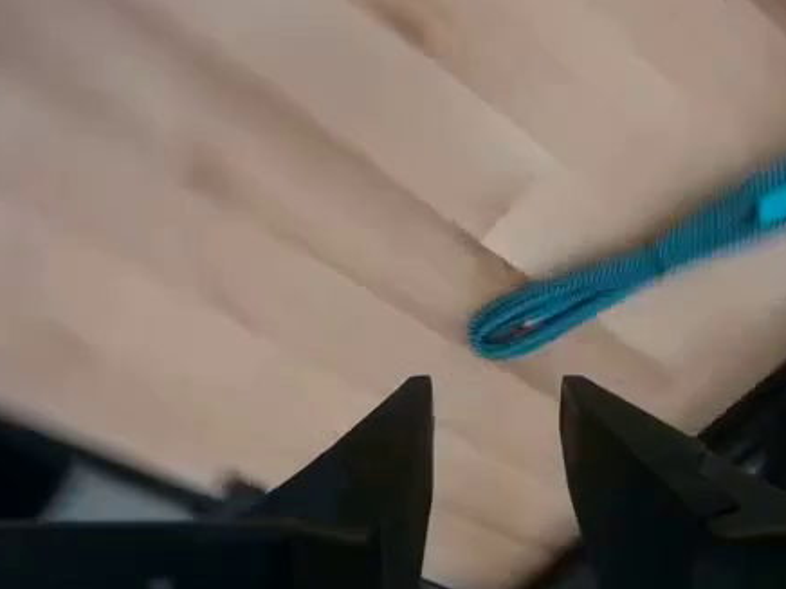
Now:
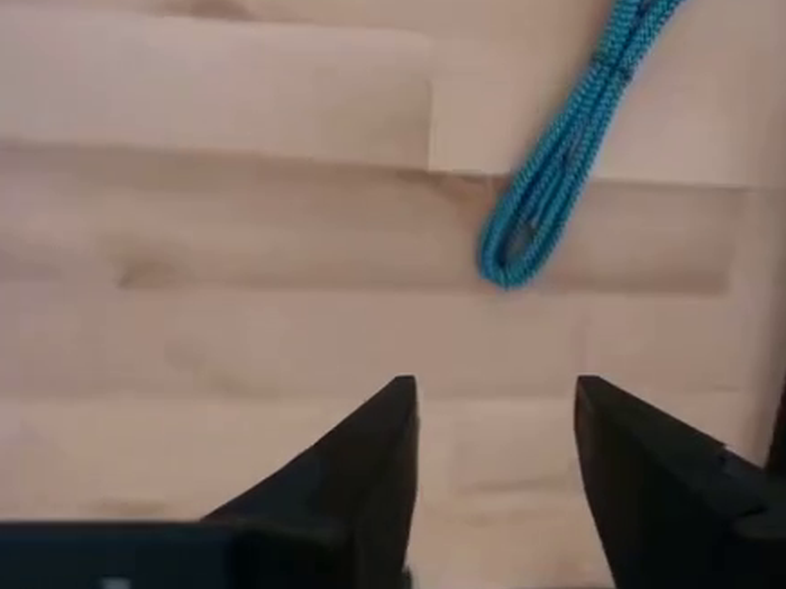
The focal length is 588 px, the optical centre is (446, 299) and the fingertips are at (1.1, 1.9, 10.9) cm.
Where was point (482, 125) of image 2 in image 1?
[539, 234]
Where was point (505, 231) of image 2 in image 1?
[507, 320]
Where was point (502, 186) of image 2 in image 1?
[522, 283]
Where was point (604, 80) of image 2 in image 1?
[643, 264]
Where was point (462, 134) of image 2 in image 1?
[521, 232]
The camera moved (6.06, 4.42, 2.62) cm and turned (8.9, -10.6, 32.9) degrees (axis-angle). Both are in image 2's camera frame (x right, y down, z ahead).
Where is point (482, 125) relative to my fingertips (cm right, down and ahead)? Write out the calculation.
Same point in image 1: (539, 234)
Lens distortion: small
Corrected for the turn = (539, 234) rotated by (-8.9, 10.6, -32.9) degrees = (621, 248)
Parallax in x = 621 - 482 = 139 px
Pixels from centre = 621 - 446 = 175 px
Depth = (focal length · move right - pixels from centre · move ahead) / parallax = (588 · 6.06 - 175 · 2.62) / 139 = (3563.28 - 458.5) / 139 = 3104.78 / 139 = 22.3 cm
Right of the camera = (x - centre x) · depth / focal length = (482 - 446) · 22.3 / 588 = 1.4 cm
Down from the camera = (y - centre y) · depth / focal length = (125 - 299) · 22.3 / 588 = -6.6 cm
From the fingertips = (right, down, depth) - fingertips = (1.4, -6.6, 22.3) - (1.1, 1.9, 10.9) = (0.3, -8.5, 11.4) cm
Between the fingers? no
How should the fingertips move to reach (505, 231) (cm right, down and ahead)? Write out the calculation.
Same point in image 1: (507, 320)
Lens distortion: small
Corrected for the turn = (507, 320) rotated by (-8.9, 10.6, -32.9) degrees = (644, 340)
Parallax in x = 644 - 505 = 139 px
Pixels from centre = 644 - 446 = 198 px
Depth = (focal length · move right - pixels from centre · move ahead) / parallax = (588 · 6.06 - 198 · 2.62) / 139 = (3563.28 - 518.76) / 139 = 3044.52 / 139 = 21.9 cm
Right of the camera = (x - centre x) · depth / focal length = (505 - 446) · 21.9 / 588 = 2.2 cm
Down from the camera = (y - centre y) · depth / focal length = (231 - 299) · 21.9 / 588 = -2.5 cm
From the fingertips = (right, down, depth) - fingertips = (2.2, -2.5, 21.9) - (1.1, 1.9, 10.9) = (1.1, -4.4, 11.0) cm
Between the fingers? no
